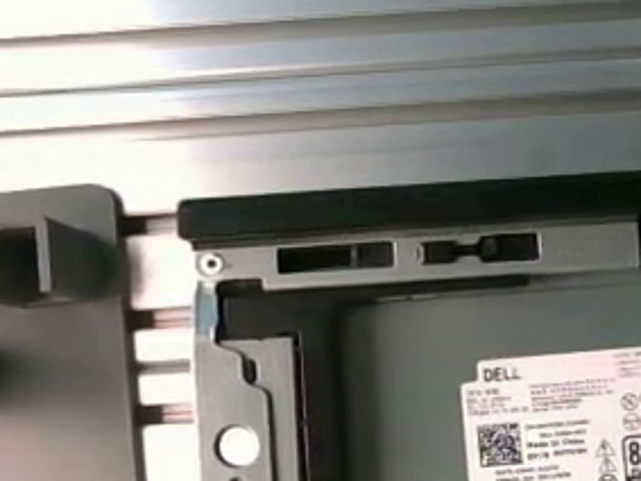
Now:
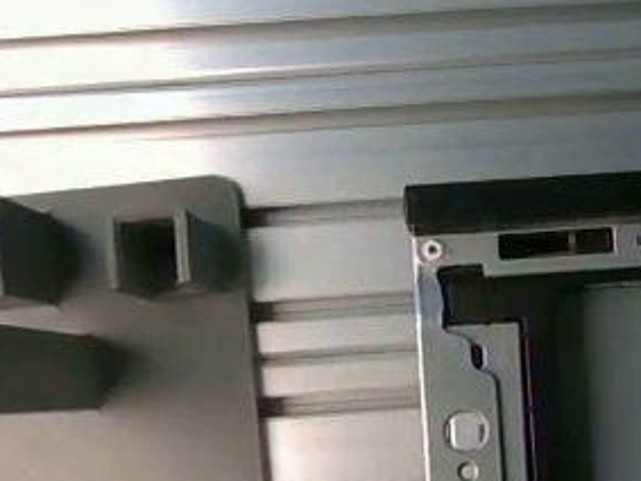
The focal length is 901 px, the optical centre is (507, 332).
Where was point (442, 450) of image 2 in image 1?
[214, 465]
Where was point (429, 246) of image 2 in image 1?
[208, 260]
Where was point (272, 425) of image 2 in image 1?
[148, 433]
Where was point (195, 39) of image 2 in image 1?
[75, 46]
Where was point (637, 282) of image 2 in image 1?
[427, 295]
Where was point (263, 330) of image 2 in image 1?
[141, 338]
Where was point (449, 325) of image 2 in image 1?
[222, 340]
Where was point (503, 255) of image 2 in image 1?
[283, 269]
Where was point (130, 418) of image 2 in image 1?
[5, 427]
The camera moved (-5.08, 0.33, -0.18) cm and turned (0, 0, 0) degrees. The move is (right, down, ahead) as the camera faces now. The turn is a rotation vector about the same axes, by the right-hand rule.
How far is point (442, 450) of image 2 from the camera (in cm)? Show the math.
Same point in image 1: (214, 465)
Lens distortion: small
Without the rotation = (214, 465) rotated by (0, 0, 0) degrees = (214, 465)
Shift in x = 214 - 442 = -228 px
Pixels from centre = 214 - 507 = -293 px
Depth = (focal length * move right - pixels from centre * move ahead) / shift = (901 * (-5.08) - (-293) * (-0.18)) / (-228) = (-4577.08 - 52.74) / (-228) = -4629.82 / (-228) = 20.3 cm
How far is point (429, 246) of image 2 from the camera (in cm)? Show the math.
Same point in image 1: (208, 260)
Lens distortion: small
Without the rotation = (208, 260) rotated by (0, 0, 0) degrees = (208, 260)
Shift in x = 208 - 429 = -221 px
Pixels from centre = 208 - 507 = -299 px
Depth = (focal length * move right - pixels from centre * move ahead) / shift = (901 * (-5.08) - (-299) * (-0.18)) / (-221) = (-4577.08 - 53.82) / (-221) = -4630.9 / (-221) = 21.0 cm
